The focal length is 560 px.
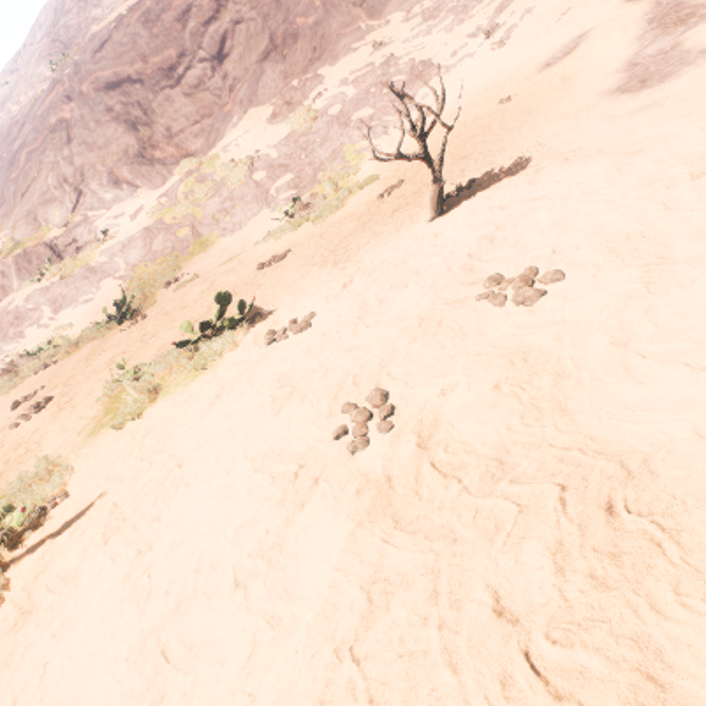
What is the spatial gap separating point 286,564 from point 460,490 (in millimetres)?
1136

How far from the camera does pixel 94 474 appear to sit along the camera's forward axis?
20.3 ft

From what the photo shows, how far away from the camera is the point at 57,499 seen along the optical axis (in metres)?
6.11

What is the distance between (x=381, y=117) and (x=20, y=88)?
104ft

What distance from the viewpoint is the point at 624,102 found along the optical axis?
27.5 feet

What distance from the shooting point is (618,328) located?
3.75 m

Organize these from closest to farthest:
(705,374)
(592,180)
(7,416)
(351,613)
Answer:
(351,613) < (705,374) < (592,180) < (7,416)

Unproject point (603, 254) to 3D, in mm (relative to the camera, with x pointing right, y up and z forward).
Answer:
(2074, 819, 4691)

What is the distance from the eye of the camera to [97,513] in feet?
17.2

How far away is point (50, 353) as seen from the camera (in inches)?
627

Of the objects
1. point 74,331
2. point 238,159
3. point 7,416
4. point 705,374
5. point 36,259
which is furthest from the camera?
point 36,259

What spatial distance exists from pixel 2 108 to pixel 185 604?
4380cm

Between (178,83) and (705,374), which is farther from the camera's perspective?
(178,83)

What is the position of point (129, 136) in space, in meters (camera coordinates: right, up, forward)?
(-9.67, 9.35, 24.18)

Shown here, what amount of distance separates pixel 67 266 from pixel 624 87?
1750 centimetres

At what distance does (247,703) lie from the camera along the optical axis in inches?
104

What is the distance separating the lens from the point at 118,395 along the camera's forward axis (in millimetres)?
8585

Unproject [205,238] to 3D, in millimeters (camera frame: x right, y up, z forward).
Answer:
(-4561, 3524, 17279)

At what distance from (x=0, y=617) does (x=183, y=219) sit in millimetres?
15431

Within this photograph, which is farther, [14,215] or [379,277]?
[14,215]

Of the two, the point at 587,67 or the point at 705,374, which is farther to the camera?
the point at 587,67

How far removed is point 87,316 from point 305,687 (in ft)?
55.1

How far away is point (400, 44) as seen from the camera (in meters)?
17.9
